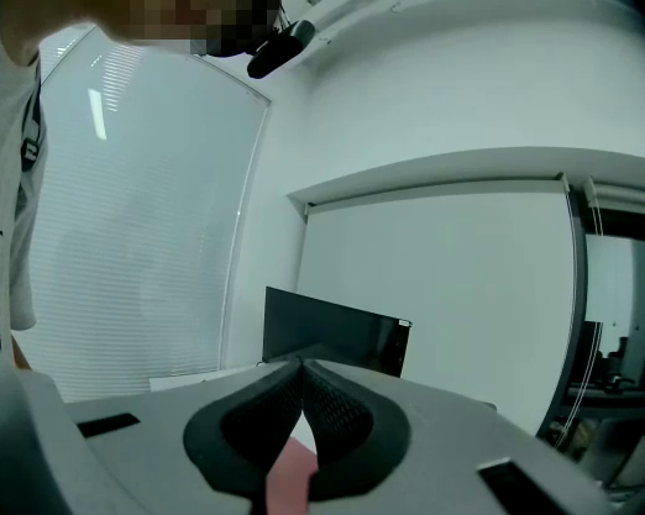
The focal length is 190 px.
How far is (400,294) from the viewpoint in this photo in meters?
0.772

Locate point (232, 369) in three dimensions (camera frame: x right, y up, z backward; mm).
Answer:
(-488, -630, -860)

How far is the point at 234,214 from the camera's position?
92.4cm

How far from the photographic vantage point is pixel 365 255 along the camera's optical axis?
0.914 m

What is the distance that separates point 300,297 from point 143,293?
2.284ft

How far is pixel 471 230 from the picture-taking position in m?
0.634

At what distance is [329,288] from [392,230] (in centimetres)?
44.6

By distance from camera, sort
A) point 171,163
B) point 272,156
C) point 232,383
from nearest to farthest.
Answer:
point 232,383, point 171,163, point 272,156

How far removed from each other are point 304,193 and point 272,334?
0.817 m

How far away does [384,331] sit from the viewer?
42.9cm

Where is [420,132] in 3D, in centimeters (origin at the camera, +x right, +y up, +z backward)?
(42.4, 52.4, -67.1)

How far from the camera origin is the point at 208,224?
81.9cm

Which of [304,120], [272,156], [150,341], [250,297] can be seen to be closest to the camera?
[150,341]

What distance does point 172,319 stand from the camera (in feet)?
2.216

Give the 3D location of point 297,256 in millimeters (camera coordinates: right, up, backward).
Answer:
(-169, 9, -1232)

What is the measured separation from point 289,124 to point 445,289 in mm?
1385

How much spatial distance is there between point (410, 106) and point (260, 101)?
93.9 cm

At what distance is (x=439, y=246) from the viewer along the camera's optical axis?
0.705 m

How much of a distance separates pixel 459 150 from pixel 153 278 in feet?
4.392

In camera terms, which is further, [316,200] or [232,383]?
[316,200]

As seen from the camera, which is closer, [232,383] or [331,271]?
[232,383]

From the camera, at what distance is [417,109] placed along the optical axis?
0.695 meters

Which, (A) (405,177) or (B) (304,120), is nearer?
(A) (405,177)
